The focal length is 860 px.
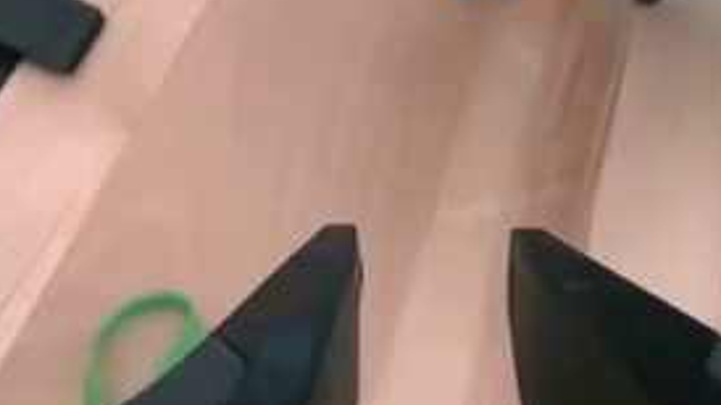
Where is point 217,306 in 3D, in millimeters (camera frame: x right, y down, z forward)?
(-39, 28, 235)

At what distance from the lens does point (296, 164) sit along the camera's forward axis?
0.841ft

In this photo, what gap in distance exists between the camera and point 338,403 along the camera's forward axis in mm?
82

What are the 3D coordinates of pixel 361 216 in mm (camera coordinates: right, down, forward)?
(0, 4, 251)

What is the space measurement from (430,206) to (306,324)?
0.586 feet

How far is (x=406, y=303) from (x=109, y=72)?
11.7cm

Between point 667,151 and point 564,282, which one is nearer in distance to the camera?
point 564,282

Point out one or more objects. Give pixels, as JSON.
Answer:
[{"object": "single green band", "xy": [138, 351]}]

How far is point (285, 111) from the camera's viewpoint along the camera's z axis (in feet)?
0.868

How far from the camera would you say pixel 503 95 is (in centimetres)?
27.5

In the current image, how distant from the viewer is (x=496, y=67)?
0.918 feet

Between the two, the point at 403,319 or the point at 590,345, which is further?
the point at 403,319

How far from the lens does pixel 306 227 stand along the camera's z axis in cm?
24.8

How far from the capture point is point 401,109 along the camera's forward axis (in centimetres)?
26.9

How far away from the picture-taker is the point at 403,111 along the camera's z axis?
0.882 feet

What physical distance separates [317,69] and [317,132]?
2.3 cm

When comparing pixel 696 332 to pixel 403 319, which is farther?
pixel 403 319
